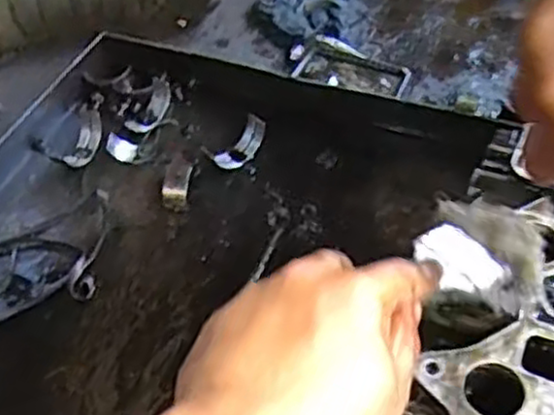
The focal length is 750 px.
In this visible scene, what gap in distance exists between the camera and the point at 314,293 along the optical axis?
31.1 centimetres

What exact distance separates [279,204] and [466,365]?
1.360ft

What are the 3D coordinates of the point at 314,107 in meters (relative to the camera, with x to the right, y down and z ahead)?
(0.043, -0.115, 0.857)

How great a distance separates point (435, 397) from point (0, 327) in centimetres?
50.0

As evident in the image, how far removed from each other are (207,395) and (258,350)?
2.6 centimetres

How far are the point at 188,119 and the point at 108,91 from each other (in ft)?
0.380

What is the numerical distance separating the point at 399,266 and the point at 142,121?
58.5 cm

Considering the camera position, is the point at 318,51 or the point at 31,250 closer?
the point at 31,250

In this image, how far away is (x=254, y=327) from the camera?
307mm

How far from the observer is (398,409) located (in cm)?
31.9

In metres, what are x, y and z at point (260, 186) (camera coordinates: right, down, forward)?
(-0.017, -0.022, 0.805)

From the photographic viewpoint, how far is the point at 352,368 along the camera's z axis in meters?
0.296

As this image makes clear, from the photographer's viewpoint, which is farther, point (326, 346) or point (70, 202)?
point (70, 202)

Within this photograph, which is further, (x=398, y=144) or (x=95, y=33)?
(x=95, y=33)

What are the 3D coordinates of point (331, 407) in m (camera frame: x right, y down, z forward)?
(0.021, 0.076, 0.287)

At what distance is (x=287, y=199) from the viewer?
0.787m

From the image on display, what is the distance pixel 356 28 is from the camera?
966mm

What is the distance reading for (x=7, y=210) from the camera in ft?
2.769

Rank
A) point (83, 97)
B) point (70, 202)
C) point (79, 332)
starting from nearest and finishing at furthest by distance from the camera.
point (79, 332) < point (70, 202) < point (83, 97)

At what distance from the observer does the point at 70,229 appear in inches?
31.77

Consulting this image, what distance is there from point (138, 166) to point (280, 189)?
0.164 m

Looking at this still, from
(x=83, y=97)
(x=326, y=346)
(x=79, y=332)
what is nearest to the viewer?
(x=326, y=346)

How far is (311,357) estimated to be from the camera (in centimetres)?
29.4
